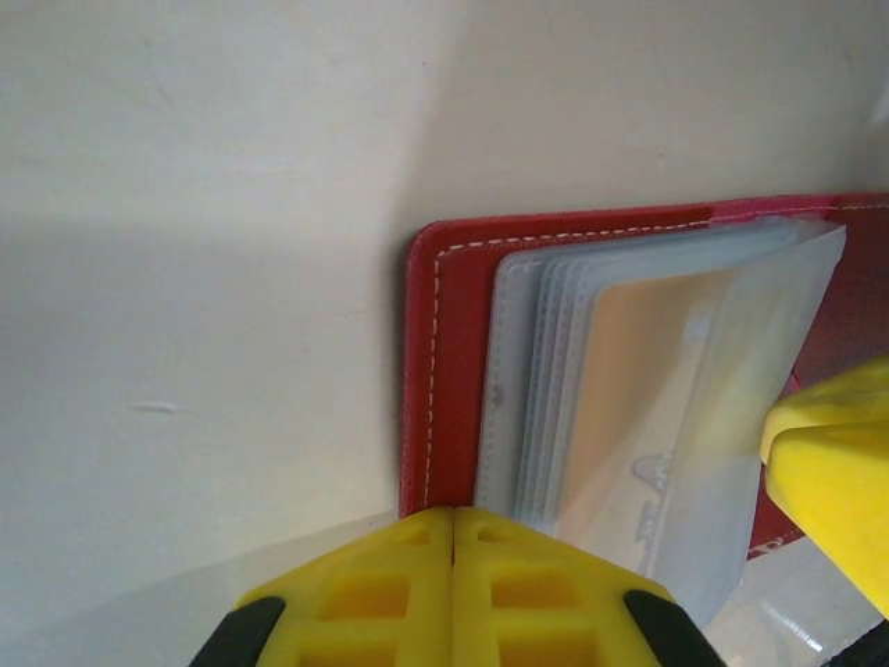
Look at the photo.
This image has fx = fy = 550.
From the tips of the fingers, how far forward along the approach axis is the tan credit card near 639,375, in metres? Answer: 0.014 m
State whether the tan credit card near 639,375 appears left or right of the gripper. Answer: Right
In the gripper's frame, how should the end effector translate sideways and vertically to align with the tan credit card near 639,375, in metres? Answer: Right: 0.032 m and up: 0.024 m
